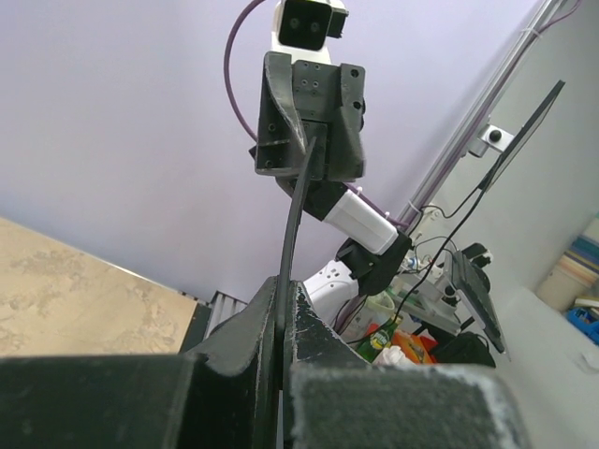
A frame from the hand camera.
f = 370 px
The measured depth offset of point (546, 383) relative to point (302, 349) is 2098 mm.
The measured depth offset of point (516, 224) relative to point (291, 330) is 2185 mm.
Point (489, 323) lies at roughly 635 mm from the camera.
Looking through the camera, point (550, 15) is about 648 mm away.
